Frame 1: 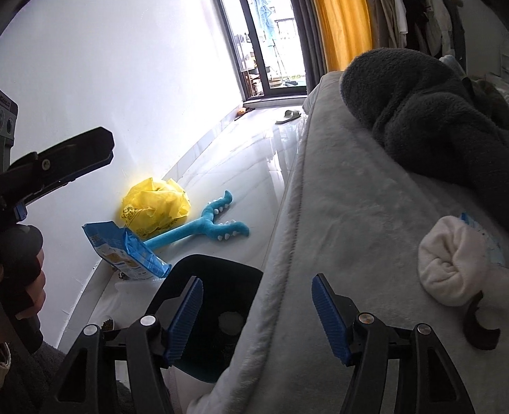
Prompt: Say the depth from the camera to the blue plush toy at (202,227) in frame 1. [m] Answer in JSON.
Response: {"value_m": 0.84}

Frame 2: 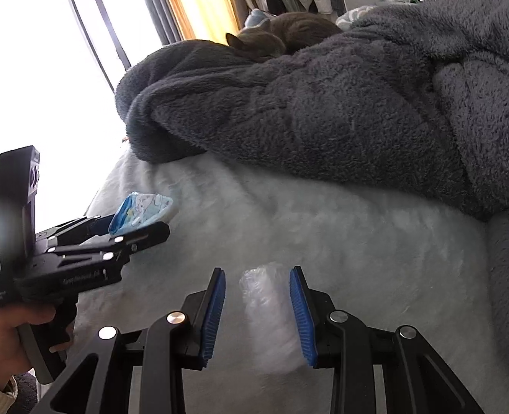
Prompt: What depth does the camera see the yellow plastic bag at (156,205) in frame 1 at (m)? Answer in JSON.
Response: {"value_m": 0.88}

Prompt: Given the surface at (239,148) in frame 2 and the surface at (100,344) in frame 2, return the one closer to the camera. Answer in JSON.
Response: {"value": "surface at (100,344) in frame 2"}

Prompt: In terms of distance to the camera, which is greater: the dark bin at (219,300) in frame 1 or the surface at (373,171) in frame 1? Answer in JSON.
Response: {"value": "dark bin at (219,300) in frame 1"}

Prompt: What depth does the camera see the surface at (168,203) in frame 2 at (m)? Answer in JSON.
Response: {"value_m": 0.20}

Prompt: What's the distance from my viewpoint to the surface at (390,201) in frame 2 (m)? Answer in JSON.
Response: {"value_m": 0.19}

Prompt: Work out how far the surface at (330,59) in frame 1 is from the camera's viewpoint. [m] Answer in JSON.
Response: {"value_m": 1.35}

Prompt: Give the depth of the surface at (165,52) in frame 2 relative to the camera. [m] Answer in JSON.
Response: {"value_m": 0.32}

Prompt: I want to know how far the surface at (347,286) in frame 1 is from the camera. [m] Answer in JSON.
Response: {"value_m": 0.14}

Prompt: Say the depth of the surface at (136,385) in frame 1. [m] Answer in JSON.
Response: {"value_m": 0.04}

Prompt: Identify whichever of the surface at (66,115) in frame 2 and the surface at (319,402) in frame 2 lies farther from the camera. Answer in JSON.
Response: {"value": "surface at (66,115) in frame 2"}

